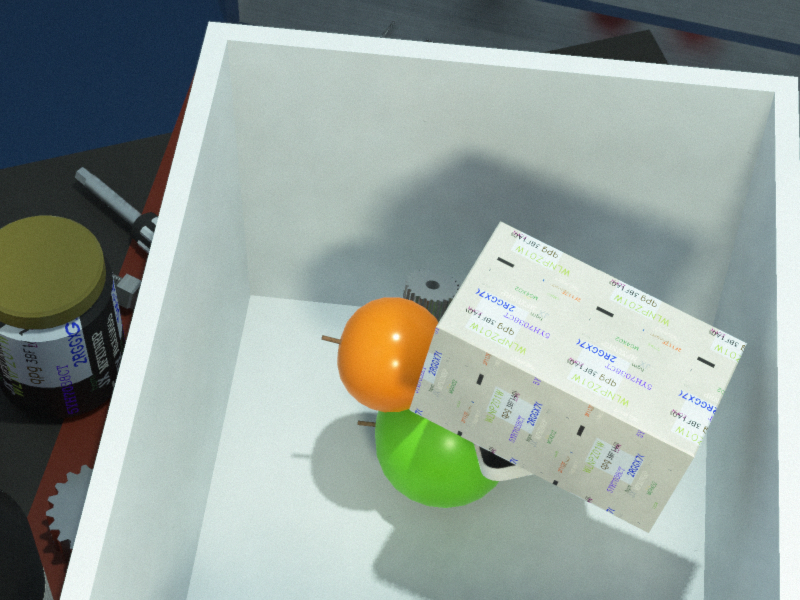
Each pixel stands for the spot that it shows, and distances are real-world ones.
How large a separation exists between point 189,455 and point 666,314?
0.261 m

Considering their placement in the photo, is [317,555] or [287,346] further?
[287,346]

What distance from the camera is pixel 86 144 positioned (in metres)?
2.111

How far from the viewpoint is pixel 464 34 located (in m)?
2.205

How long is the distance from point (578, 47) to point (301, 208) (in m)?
0.298

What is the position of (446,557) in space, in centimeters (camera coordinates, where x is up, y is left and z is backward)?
(-14.1, -2.5, -97.1)

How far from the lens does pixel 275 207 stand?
3.299ft

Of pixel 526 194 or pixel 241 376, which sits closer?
pixel 526 194

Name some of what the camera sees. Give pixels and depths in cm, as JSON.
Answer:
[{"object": "jar", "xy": [57, 318], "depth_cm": 94.9}]

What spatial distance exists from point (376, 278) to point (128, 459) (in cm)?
31.4

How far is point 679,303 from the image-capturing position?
1033 mm

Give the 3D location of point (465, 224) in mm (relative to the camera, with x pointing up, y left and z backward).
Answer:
(42, -37, -998)

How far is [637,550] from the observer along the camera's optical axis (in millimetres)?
976

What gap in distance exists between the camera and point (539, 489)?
0.998 meters

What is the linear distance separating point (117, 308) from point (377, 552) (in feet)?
0.657

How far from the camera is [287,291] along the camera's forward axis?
106.9 centimetres

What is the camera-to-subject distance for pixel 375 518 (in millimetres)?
985
